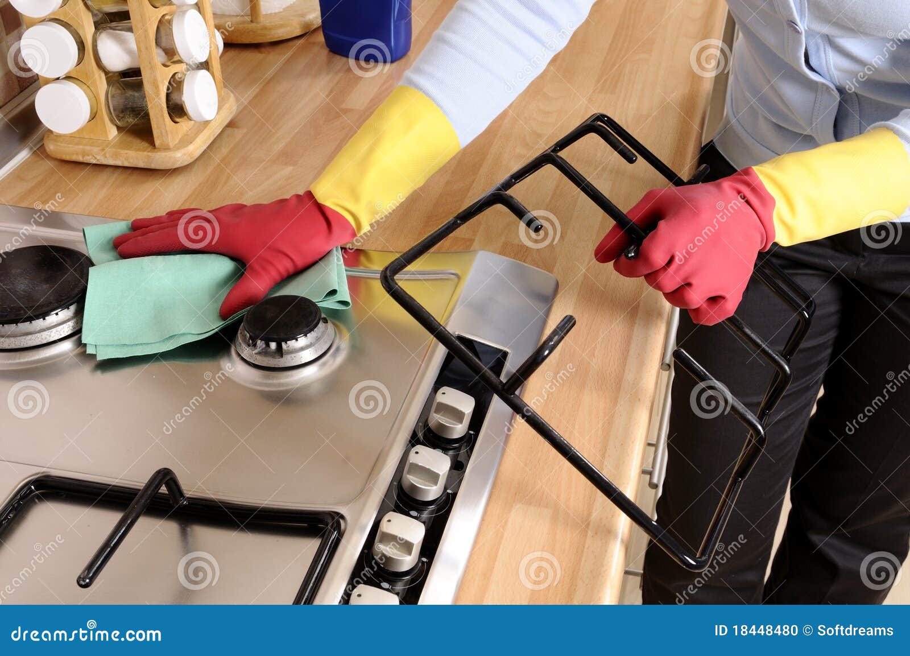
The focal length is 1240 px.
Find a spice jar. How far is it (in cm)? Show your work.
Pixel: (168, 42)
Opposite edges: (95, 49), (207, 34)
Size in the image = √((207 - 95)² + (49 - 34)²) = 113 px
Physical size ≈ 9.9 cm
Depth = focal length × physical size / size in the image = 1240 × 9.9 / 113 = 108.6 cm
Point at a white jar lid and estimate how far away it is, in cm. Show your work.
Pixel: (49, 49)
Opposite edges: (22, 34), (77, 63)
Size in the image = √((77 - 22)² + (63 - 34)²) = 62 px
Physical size ≈ 5.2 cm
Depth = focal length × physical size / size in the image = 1240 × 5.2 / 62 = 104.0 cm
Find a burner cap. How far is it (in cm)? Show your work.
Pixel: (284, 333)
Opposite edges: (235, 340), (334, 326)
Size in the image = √((334 - 235)² + (340 - 326)²) = 100 px
Physical size ≈ 7.4 cm
Depth = focal length × physical size / size in the image = 1240 × 7.4 / 100 = 91.8 cm
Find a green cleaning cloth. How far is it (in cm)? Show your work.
Pixel: (177, 296)
Opposite edges: (86, 303), (346, 281)
Size in the image = √((346 - 86)² + (303 - 281)²) = 261 px
Physical size ≈ 19.9 cm
Depth = focal length × physical size / size in the image = 1240 × 19.9 / 261 = 94.5 cm
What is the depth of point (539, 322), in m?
0.965
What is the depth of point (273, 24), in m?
1.310
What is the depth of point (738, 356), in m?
1.100
